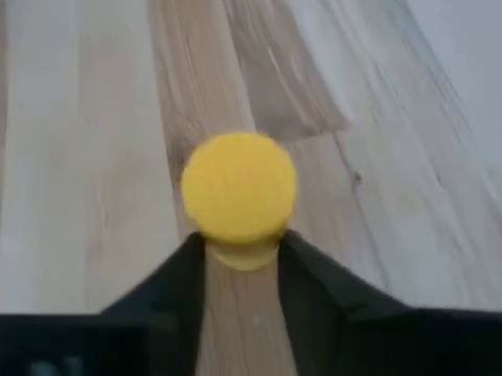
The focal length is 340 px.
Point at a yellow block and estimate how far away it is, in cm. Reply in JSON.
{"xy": [238, 173], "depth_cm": 8.7}
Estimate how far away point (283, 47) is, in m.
0.17
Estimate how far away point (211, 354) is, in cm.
12.7
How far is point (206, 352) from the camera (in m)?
0.13
